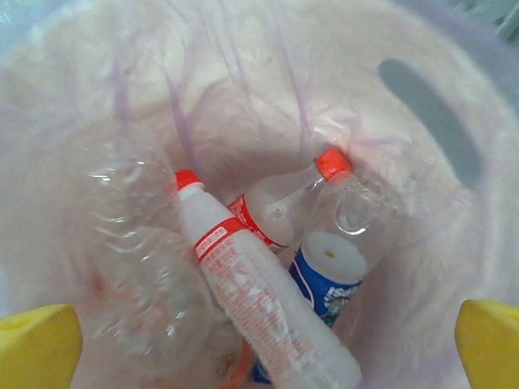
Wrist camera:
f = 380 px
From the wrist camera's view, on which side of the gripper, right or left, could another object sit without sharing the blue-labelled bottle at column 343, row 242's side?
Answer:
Left.
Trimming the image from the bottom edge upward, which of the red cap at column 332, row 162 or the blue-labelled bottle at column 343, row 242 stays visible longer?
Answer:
The red cap.
